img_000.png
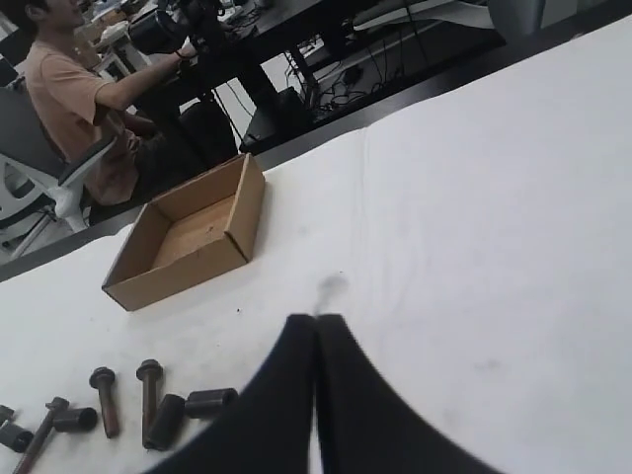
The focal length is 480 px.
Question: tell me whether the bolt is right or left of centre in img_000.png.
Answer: Left.

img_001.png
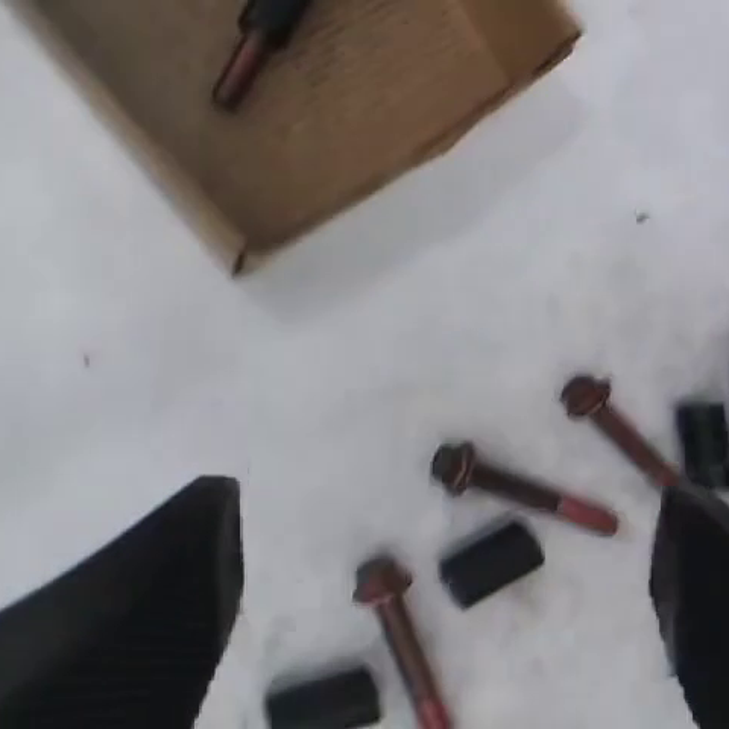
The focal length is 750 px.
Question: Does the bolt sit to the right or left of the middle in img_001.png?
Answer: Right.

